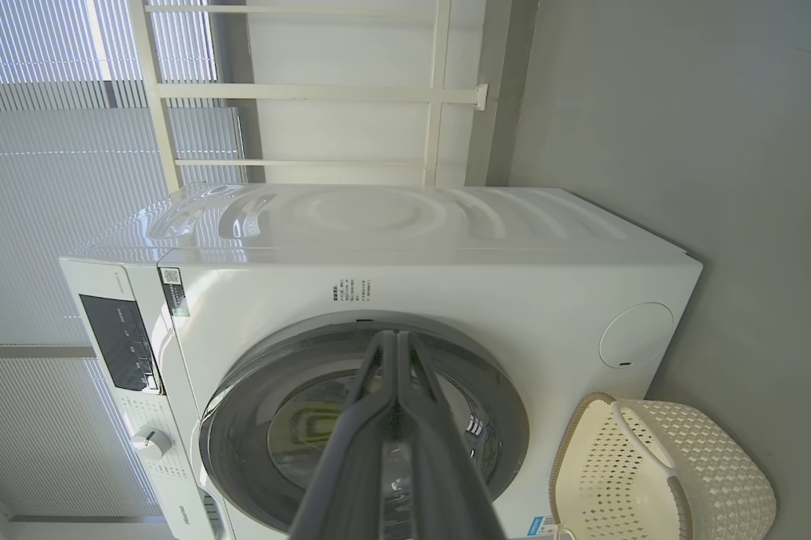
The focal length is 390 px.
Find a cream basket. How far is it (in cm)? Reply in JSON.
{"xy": [714, 476], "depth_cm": 38.9}
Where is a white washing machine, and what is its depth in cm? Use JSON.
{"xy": [432, 233], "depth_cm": 53.4}
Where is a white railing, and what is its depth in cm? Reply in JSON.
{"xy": [307, 92], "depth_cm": 99.7}
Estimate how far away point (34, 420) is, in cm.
173.1
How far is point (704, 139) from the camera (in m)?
0.471
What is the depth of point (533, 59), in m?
0.919
